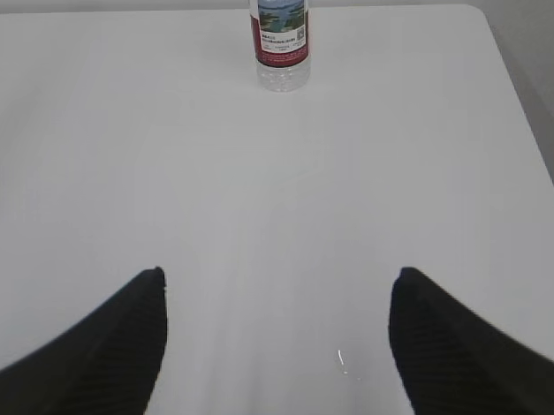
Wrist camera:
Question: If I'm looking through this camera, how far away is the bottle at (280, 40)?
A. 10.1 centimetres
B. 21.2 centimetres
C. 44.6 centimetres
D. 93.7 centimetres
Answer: C

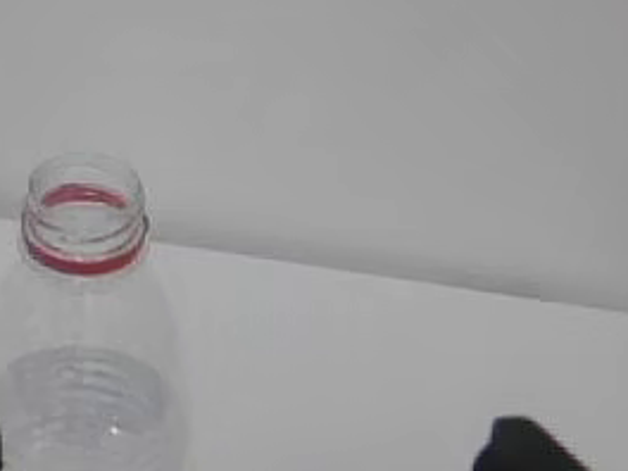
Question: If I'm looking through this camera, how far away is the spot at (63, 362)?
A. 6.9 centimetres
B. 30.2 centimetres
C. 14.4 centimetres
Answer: B

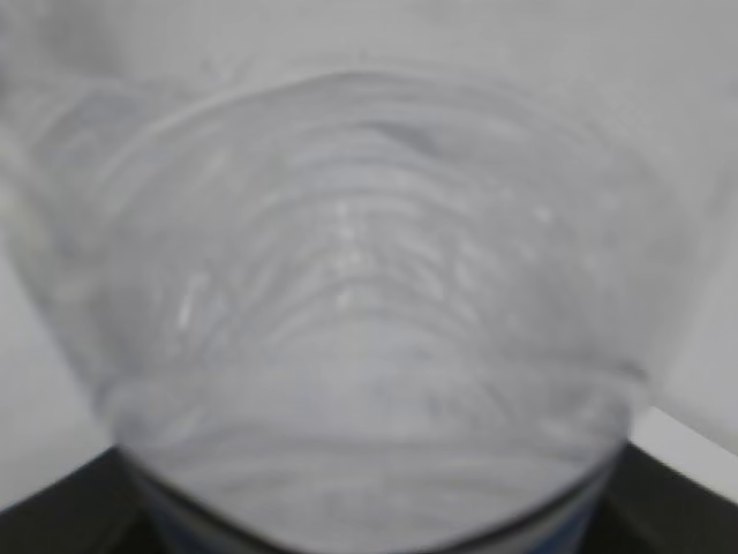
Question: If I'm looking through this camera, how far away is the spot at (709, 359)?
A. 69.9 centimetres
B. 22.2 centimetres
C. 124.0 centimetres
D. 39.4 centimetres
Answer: D

